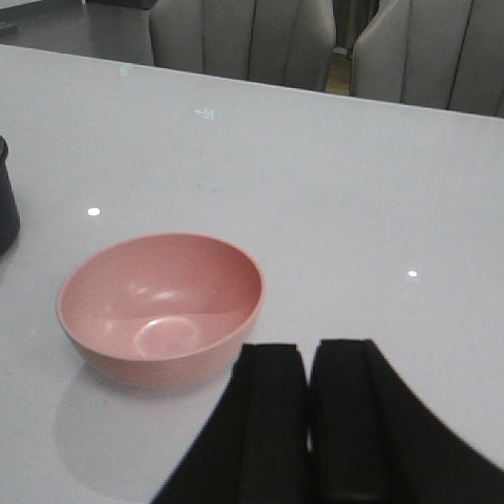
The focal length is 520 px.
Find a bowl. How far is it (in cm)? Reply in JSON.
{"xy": [158, 310], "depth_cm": 39.9}
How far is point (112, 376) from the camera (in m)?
0.32
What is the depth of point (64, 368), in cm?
36.3
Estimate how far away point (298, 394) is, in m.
0.10
